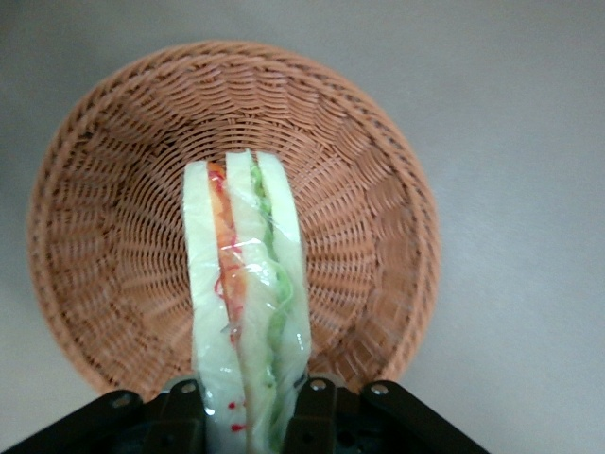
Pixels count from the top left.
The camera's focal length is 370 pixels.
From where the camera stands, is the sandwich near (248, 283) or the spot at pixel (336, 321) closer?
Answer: The sandwich near (248, 283) is closer.
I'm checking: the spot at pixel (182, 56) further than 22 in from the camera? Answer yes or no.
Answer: no
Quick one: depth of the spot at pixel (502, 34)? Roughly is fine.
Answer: Roughly 10 in from the viewpoint.
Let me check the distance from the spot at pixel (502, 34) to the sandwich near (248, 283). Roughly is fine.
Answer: Roughly 11 in in a straight line.
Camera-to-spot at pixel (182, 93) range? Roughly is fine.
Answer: The depth is 10 in.
